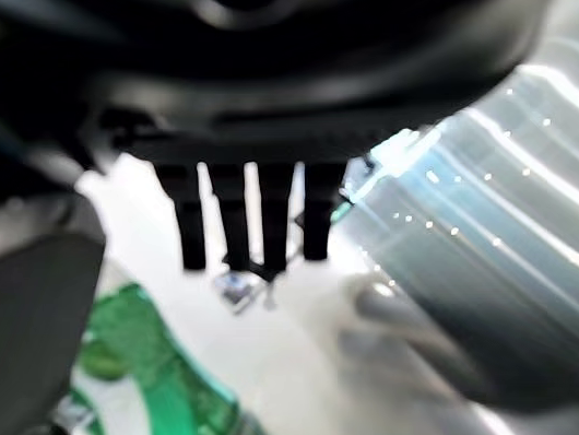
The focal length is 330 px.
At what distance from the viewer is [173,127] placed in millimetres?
60

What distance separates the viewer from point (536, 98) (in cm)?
31.5

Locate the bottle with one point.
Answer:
[153,390]

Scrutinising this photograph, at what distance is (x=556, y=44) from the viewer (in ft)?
1.016

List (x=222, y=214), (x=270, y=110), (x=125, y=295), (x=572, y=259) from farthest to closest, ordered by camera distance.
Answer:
(x=572, y=259)
(x=125, y=295)
(x=222, y=214)
(x=270, y=110)

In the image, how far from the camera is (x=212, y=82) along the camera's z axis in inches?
2.01

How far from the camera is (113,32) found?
4.6 cm

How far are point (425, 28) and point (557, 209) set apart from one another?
336 mm

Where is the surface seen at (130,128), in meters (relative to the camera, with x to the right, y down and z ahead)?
(-0.030, -0.017, 0.061)

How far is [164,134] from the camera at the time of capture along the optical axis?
6.3cm

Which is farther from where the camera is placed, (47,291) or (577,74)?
(577,74)

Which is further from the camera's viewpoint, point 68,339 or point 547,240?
point 547,240

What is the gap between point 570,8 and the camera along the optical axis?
0.307 meters

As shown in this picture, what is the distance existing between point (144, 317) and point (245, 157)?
88 mm

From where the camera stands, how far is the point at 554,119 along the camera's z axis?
1.014 feet

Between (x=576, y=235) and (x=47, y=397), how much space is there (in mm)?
380

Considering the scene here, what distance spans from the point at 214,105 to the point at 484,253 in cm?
34.4

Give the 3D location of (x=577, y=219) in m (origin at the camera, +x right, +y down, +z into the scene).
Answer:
(0.246, 0.002, 0.300)
